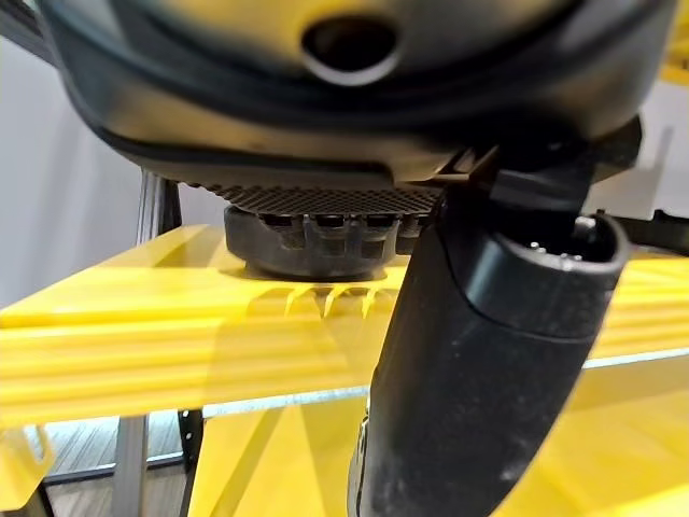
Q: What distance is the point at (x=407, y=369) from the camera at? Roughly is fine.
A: about 3 in
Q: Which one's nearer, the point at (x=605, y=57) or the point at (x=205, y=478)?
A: the point at (x=605, y=57)
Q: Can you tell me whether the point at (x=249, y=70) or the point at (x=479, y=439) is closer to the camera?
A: the point at (x=249, y=70)
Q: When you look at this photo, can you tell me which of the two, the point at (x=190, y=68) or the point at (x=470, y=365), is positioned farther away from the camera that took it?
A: the point at (x=470, y=365)
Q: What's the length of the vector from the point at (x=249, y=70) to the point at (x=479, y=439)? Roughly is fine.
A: about 3 in
